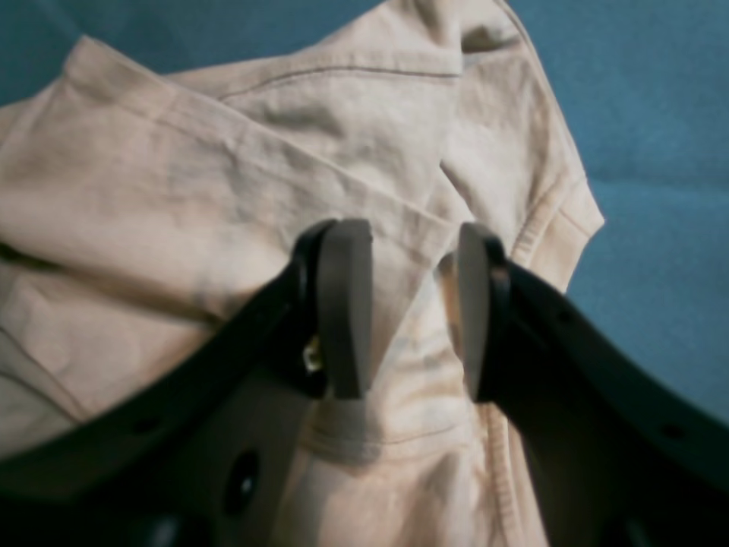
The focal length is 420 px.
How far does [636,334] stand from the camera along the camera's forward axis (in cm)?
16.1

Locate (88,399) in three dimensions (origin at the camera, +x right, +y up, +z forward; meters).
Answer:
(-0.111, -0.051, 0.181)

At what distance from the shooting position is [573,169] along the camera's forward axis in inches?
6.10

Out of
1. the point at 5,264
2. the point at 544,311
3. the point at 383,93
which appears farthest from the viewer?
the point at 5,264

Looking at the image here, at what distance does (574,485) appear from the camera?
6.6cm

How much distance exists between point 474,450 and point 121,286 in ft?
0.506

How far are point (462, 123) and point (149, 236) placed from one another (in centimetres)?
12.8

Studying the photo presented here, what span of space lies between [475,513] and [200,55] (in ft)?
0.728

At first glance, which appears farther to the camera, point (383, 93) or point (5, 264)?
point (5, 264)

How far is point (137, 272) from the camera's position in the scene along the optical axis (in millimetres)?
166

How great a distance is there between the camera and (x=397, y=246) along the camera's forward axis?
0.146 m

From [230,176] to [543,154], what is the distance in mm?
120

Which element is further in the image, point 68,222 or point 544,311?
point 68,222

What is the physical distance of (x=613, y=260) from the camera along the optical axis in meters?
0.162

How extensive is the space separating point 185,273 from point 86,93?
0.260 feet

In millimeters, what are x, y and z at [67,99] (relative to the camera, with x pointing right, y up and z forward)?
(-112, 67, 172)

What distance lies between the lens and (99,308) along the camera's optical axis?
0.604ft

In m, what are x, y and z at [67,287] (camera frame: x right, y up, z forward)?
(-0.120, -0.006, 0.184)

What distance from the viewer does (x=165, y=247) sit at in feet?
0.533

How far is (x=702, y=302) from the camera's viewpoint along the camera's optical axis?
0.158m

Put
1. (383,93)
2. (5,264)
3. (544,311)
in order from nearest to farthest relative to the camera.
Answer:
(544,311) < (383,93) < (5,264)

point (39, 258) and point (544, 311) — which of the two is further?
point (39, 258)

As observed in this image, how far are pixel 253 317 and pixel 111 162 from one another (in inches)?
4.75
